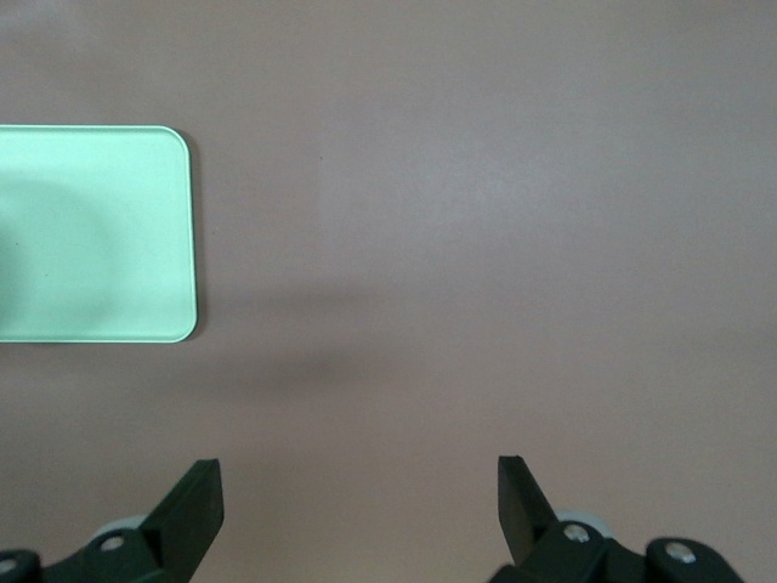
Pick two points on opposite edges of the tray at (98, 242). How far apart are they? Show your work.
Actual span: about 26.7 cm
Opposite edges: (98, 126), (98, 341)
Span in pixels = 341 - 126 = 215 px
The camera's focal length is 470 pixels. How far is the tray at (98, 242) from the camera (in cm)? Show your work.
Distance from the camera = focal length * actual span / span in pixels = 470 * 26.7 / 215 = 58.4 cm
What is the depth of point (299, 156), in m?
0.57
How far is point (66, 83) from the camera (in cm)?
56.0
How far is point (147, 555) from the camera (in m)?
0.10
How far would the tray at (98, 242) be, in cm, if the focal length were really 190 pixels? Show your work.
Distance from the camera = focal length * actual span / span in pixels = 190 * 26.7 / 215 = 23.6 cm
